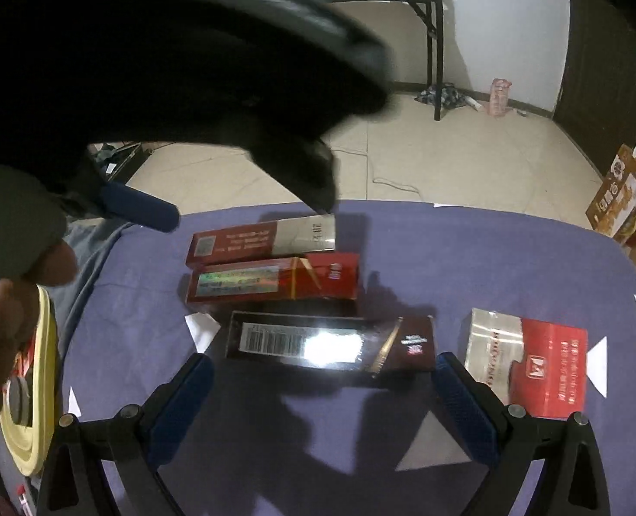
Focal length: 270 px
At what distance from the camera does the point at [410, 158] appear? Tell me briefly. The camera is separated from the point at [410, 158] by 103.2 centimetres.
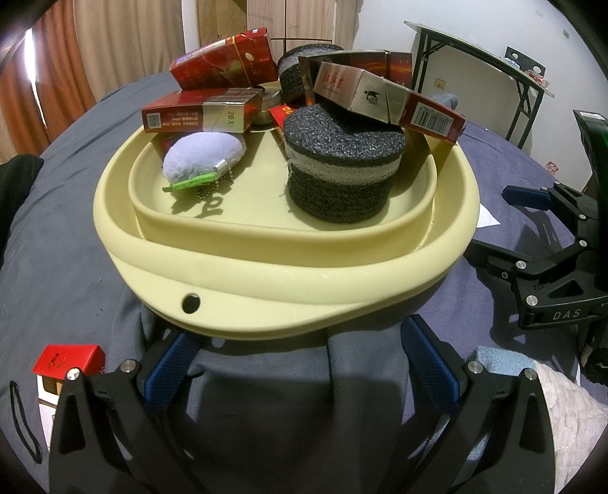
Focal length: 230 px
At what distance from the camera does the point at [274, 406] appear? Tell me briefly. The camera is separated from the point at [274, 406] by 9.5 centimetres.
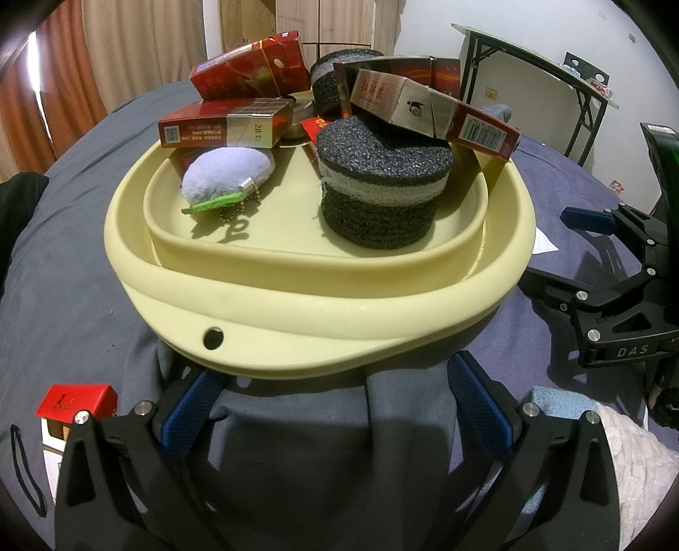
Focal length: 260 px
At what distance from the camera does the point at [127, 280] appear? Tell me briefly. The camera is separated from the point at [127, 280] by 7.2 centimetres.
